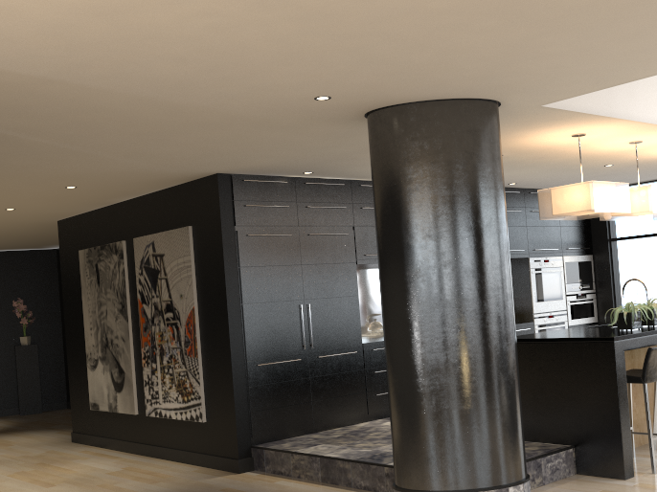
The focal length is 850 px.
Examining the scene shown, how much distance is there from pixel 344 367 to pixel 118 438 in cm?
288

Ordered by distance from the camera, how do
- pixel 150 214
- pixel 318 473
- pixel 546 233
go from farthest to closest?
pixel 546 233 → pixel 150 214 → pixel 318 473

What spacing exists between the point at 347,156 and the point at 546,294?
14.6ft

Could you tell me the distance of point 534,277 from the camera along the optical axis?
34.7 ft

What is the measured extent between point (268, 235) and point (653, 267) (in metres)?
5.56

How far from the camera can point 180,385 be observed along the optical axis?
8368 millimetres

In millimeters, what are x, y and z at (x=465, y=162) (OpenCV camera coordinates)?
(888, -540, 5441)

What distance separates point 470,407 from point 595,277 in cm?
670

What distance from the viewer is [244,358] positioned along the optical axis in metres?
7.79

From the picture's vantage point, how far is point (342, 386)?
333 inches

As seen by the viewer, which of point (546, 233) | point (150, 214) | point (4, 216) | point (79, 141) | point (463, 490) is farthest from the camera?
point (546, 233)

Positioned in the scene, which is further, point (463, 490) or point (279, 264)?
point (279, 264)

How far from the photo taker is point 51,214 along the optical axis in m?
10.1

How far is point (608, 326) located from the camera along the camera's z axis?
7.91m

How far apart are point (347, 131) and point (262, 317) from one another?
2.35 m

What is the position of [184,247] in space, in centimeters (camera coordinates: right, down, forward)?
(-138, 2, 824)

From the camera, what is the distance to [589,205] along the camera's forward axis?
667cm

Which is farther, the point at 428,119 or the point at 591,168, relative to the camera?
the point at 591,168

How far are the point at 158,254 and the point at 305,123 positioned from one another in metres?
3.25

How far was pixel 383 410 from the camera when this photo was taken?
28.7 ft

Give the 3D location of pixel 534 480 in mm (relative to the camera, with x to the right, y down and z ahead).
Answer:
(1520, 1726, 6075)

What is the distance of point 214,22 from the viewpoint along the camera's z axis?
374 cm

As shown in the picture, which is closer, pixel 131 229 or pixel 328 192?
pixel 328 192
